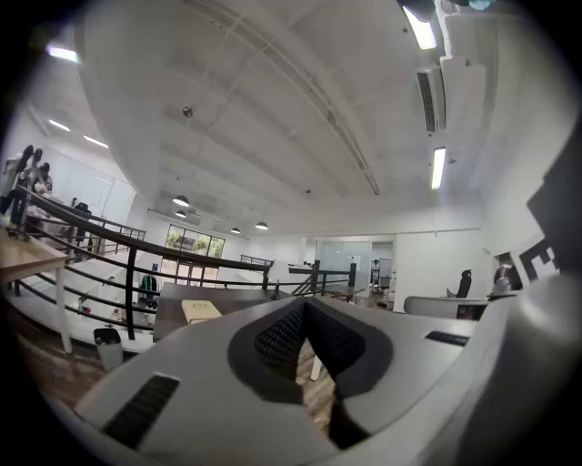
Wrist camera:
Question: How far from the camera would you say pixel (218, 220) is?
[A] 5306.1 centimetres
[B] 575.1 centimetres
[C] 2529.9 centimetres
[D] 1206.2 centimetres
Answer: [B]

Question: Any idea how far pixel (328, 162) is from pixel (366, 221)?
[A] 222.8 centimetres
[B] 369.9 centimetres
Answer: [A]

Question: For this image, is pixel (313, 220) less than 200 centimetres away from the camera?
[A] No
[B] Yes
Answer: [A]

